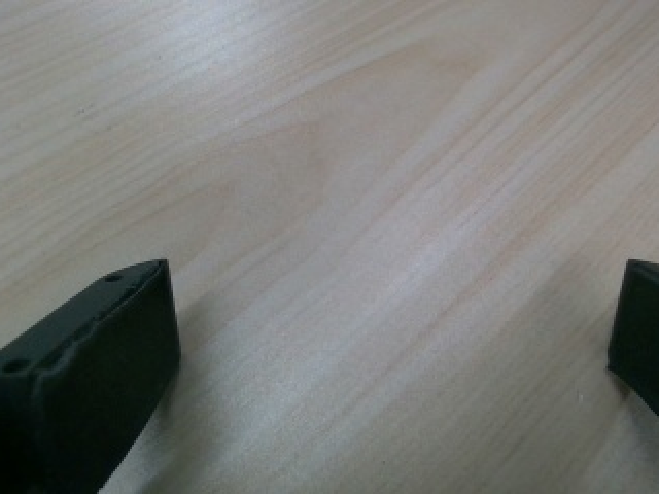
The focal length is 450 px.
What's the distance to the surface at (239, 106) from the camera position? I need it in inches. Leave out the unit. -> 5.2
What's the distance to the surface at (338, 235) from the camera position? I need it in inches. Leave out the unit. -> 4.4
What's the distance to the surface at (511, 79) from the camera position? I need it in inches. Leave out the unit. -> 5.3
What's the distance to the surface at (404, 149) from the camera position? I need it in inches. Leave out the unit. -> 4.9
